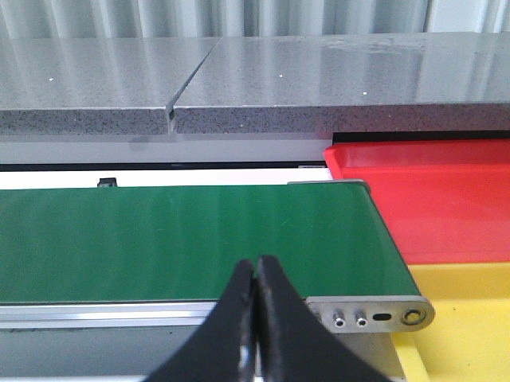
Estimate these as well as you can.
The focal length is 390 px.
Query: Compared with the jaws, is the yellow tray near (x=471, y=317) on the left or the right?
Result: right
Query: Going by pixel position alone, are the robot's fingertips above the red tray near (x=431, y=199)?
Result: no
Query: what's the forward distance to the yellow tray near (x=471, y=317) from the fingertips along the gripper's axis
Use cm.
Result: about 16 cm
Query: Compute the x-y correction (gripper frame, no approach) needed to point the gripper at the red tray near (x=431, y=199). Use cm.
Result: 21 cm to the right and 12 cm down
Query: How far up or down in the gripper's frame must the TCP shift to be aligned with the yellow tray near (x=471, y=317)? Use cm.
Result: 14 cm down
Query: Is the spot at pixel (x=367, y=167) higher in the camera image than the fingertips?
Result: yes
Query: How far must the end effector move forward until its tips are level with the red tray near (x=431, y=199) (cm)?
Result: about 35 cm
